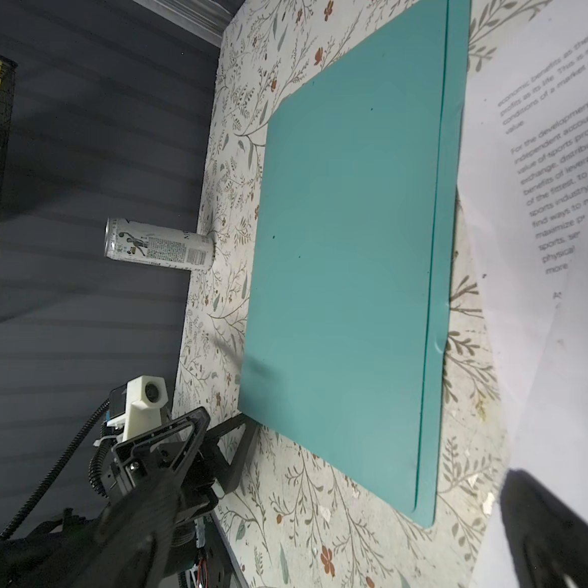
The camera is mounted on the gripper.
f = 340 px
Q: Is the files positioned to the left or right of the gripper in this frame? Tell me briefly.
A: Looks like right.
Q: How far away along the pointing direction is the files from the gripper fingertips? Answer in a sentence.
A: That'd be 4.0 inches.
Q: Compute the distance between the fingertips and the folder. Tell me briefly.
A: approx 7.6 inches
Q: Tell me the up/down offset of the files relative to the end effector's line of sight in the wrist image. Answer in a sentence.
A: Move 2.8 inches up.
